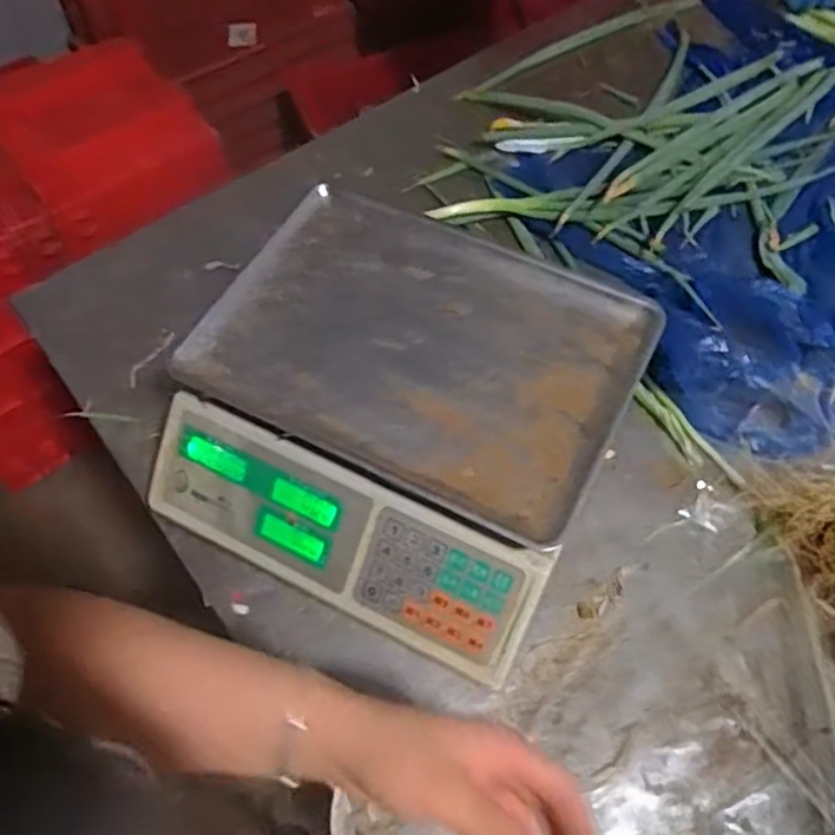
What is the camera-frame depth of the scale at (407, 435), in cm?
62.6
